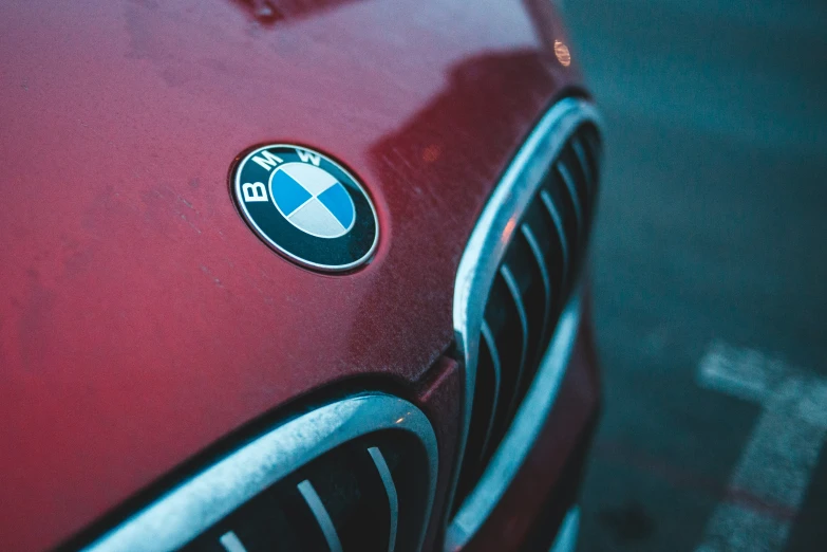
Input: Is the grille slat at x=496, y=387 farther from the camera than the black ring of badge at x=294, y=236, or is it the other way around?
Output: the grille slat
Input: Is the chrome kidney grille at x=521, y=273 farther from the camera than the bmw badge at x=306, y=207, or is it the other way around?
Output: the chrome kidney grille
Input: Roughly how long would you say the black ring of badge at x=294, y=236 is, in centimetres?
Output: 7.8 centimetres
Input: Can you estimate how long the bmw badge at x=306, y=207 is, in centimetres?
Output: 7.9 centimetres
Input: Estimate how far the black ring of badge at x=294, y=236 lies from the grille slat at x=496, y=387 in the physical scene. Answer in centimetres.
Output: 15.8 centimetres
